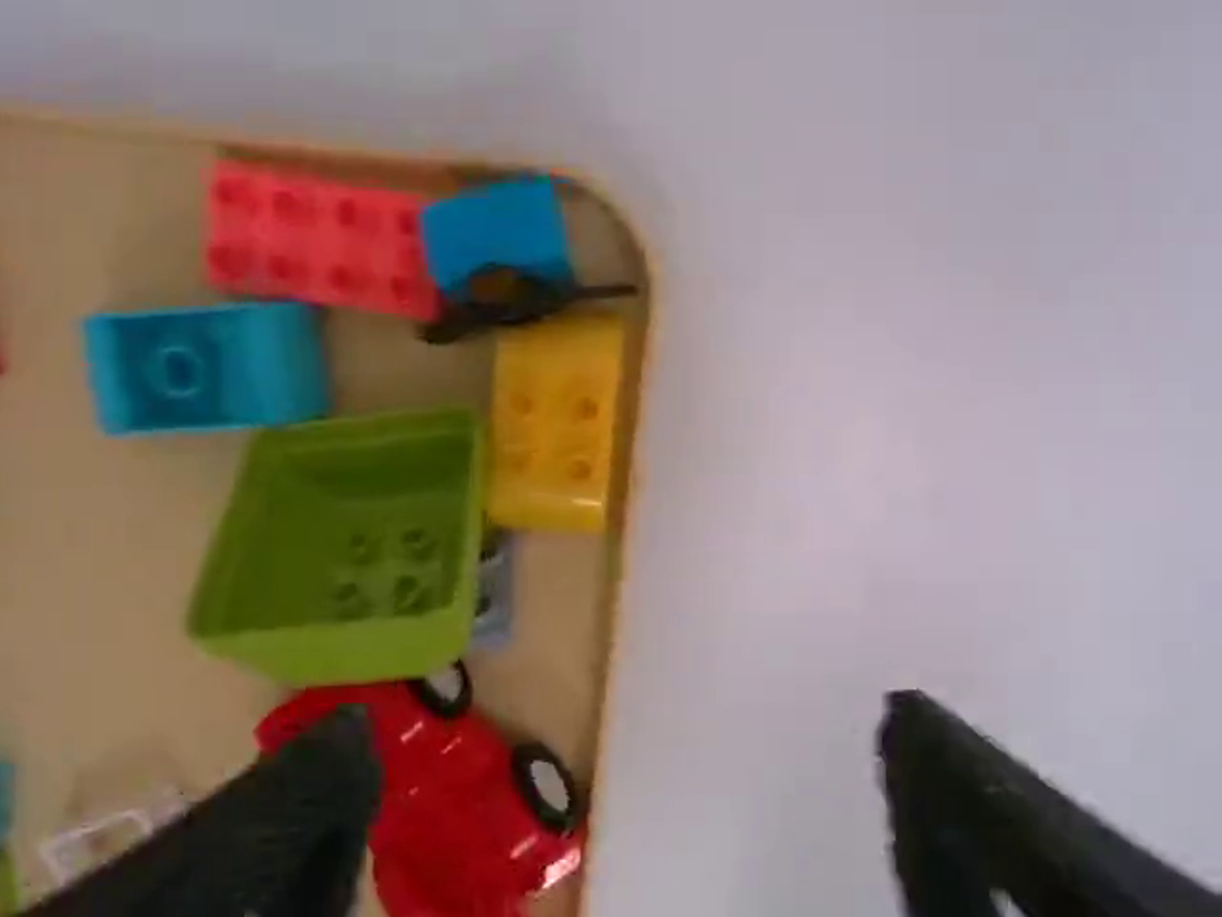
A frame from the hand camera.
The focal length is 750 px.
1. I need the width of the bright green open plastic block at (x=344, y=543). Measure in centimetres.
Somewhere near 6.4 centimetres.
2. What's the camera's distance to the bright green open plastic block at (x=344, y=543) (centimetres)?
Maybe 19.0 centimetres.
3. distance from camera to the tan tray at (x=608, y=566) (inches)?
Estimated at 8.6 inches.
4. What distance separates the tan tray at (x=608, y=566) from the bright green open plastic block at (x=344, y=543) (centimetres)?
Somewhere around 7.3 centimetres.
